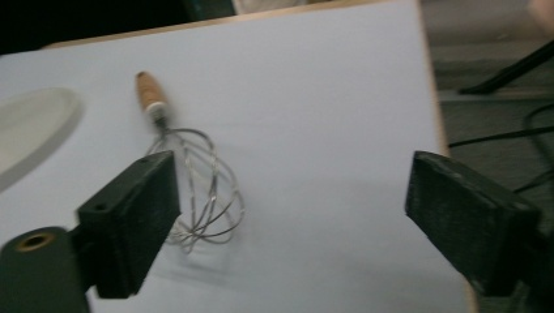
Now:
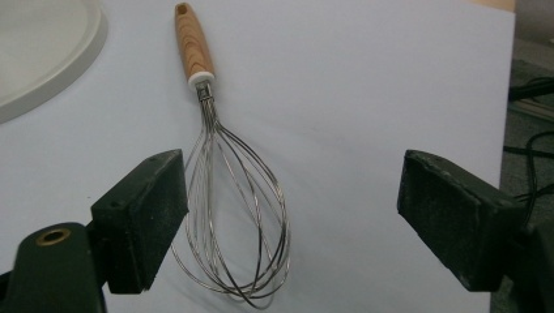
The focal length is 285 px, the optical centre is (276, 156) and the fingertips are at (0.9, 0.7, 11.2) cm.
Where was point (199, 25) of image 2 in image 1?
[154, 79]
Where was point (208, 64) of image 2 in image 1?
[162, 98]
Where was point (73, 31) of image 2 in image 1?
[53, 116]
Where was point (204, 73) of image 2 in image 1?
[158, 103]
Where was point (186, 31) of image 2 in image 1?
[142, 84]
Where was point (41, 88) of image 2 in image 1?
[25, 159]
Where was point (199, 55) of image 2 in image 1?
[153, 94]
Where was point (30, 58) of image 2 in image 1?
[18, 143]
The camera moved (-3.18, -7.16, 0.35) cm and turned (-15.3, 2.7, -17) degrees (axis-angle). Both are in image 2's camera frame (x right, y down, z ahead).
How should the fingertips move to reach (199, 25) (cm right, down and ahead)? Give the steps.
Same point in image 1: (154, 79)
Lens distortion: small
With the camera's turn undone = (154, 79) rotated by (15.3, -2.7, 17) degrees = (164, -55)
Disparity in y = -55 − 25 = -80 px
Pixels from centre = -55 − 156 = -211 px
Depth = (focal length × move down − pixels from centre × move ahead) / disparity = (285 × (-7.16) − (-211) × 0.35) / (-80) = (-2040.6 − (-73.85)) / (-80) = -1966.75 / (-80) = 24.6 cm
Right of the camera = (x − centre x) × depth / focal length = (199 − 276) × 24.6 / 285 = -6.6 cm
Down from the camera = (y − centre y) × depth / focal length = (25 − 156) × 24.6 / 285 = -11.3 cm
From the fingertips = (right, down, depth) − fingertips = (-6.6, -11.3, 24.6) − (0.9, 0.7, 11.2) = (-7.5, -12.0, 13.4) cm
Between the fingers? no
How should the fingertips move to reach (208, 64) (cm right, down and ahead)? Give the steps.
Same point in image 1: (162, 98)
Lens distortion: small
With the camera's turn undone = (162, 98) rotated by (15.3, -2.7, 17) degrees = (169, -28)
Disparity in y = -28 − 64 = -92 px
Pixels from centre = -28 − 156 = -184 px
Depth = (focal length × move down − pixels from centre × move ahead) / disparity = (285 × (-7.16) − (-184) × 0.35) / (-92) = (-2040.6 − (-64.4)) / (-92) = -1976.2 / (-92) = 21.5 cm
Right of the camera = (x − centre x) × depth / focal length = (208 − 276) × 21.5 / 285 = -5.1 cm
Down from the camera = (y − centre y) × depth / focal length = (64 − 156) × 21.5 / 285 = -6.9 cm
From the fingertips = (right, down, depth) − fingertips = (-5.1, -6.9, 21.5) − (0.9, 0.7, 11.2) = (-6.0, -7.6, 10.3) cm
Between the fingers? no
